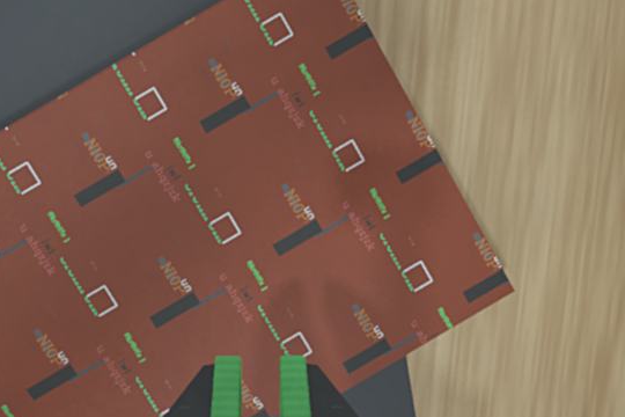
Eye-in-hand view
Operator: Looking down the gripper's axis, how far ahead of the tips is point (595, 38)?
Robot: approx. 15.1 cm
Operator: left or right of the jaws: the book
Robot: left
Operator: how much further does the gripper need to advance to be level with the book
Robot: approx. 10.3 cm
